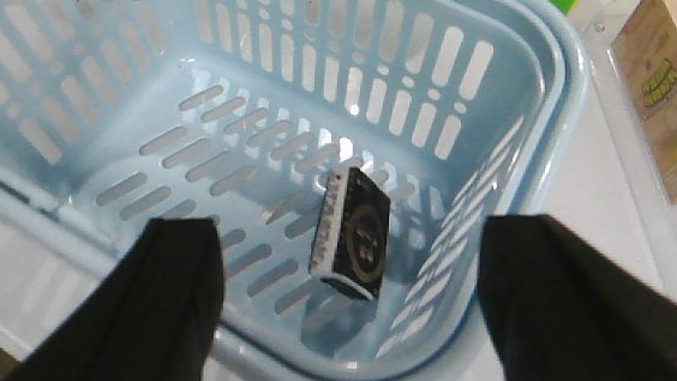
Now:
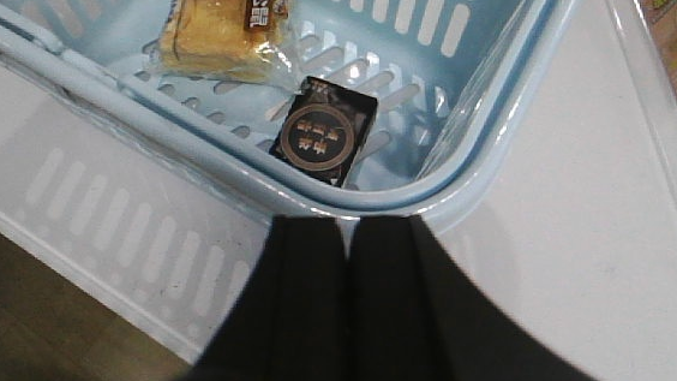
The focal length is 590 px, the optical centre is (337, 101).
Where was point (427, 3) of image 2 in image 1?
[420, 111]
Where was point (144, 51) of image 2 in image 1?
[142, 152]
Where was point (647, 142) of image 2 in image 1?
[641, 244]
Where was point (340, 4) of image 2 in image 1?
[335, 104]
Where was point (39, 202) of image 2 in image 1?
[33, 314]
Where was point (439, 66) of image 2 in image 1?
[433, 166]
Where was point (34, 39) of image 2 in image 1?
[30, 200]
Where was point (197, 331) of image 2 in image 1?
out of view
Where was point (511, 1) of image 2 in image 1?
[501, 124]
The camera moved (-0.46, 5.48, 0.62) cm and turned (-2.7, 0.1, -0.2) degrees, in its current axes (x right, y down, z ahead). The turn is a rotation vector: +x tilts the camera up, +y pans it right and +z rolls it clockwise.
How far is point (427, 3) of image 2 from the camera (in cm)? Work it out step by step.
Match in image 1: (420, 111)
Lens distortion: small
Without the rotation = (420, 111) rotated by (2.7, -0.1, 0.2) degrees = (419, 83)
Shift in y = 83 − 3 = 80 px
Pixels from centre = 83 − 101 = -18 px
Depth = (focal length × move down − pixels from centre × move ahead) / shift = (590 × 5.48 − (-18) × 0.62) / 80 = (3233.2 − (-11.16)) / 80 = 3244.36 / 80 = 40.6 cm
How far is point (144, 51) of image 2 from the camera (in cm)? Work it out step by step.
Match in image 1: (142, 152)
Lens distortion: small
Without the rotation = (142, 152) rotated by (2.7, -0.1, 0.2) degrees = (141, 123)
Shift in y = 123 − 51 = 72 px
Pixels from centre = 123 − 101 = 22 px
Depth = (focal length × move down − pixels from centre × move ahead) / shift = (590 × 5.48 − 22 × 0.62) / 72 = (3233.2 − 13.64) / 72 = 3219.56 / 72 = 44.7 cm
